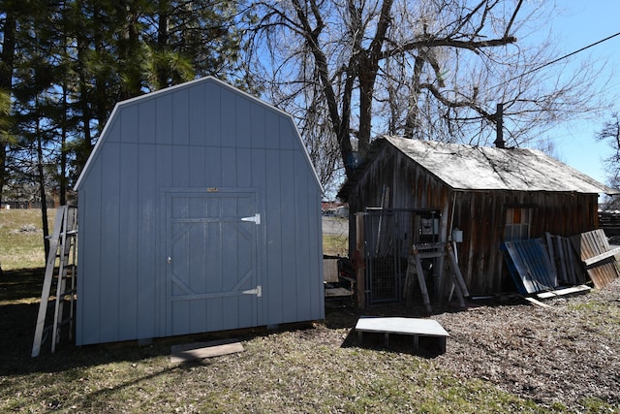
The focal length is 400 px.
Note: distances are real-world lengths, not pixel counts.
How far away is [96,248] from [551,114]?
10983mm

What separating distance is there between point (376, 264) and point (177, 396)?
5166 millimetres

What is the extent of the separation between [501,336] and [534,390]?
68.5 inches

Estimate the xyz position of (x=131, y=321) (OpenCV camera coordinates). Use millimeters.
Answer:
(-2333, 1492, 5176)

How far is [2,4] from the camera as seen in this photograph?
309 inches

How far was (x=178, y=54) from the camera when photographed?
8594mm

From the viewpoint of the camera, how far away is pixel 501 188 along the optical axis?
7812 millimetres

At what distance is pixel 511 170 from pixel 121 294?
8.41 m

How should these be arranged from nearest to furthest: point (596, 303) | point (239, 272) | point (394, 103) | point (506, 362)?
1. point (506, 362)
2. point (239, 272)
3. point (596, 303)
4. point (394, 103)

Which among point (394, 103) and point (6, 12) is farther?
point (394, 103)

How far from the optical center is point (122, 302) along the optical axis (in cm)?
515

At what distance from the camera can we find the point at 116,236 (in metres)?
5.13

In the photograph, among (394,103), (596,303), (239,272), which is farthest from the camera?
(394,103)

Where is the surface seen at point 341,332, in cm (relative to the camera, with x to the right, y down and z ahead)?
(47, 186, 591)

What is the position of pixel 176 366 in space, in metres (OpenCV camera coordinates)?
(-1.54, 1.84, 4.58)

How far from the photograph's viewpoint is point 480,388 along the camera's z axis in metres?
3.99

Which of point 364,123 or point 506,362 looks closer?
point 506,362

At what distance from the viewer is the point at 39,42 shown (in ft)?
26.8

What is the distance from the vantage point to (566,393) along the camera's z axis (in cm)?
390

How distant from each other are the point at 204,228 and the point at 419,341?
3364mm

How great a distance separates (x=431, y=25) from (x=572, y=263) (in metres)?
7.00

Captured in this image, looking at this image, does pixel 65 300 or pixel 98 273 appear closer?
pixel 98 273

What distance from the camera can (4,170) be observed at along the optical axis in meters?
8.73
